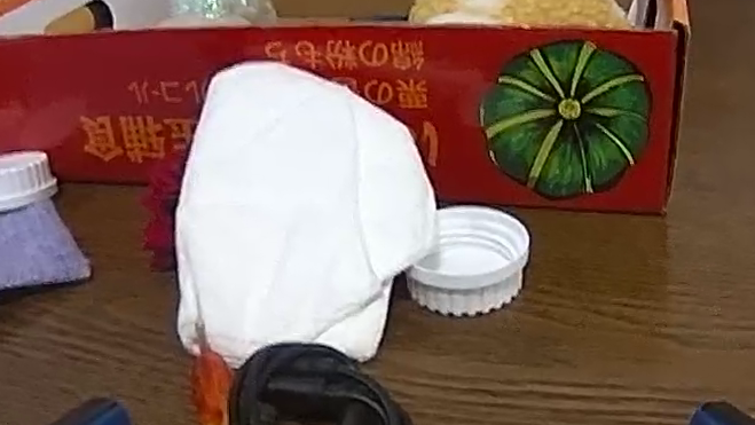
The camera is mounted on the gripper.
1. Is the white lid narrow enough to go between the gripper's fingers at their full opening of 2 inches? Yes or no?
yes
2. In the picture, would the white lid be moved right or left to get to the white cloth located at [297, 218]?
left
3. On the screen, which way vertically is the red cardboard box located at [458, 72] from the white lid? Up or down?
up
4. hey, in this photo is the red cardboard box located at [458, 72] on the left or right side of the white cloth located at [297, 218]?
right
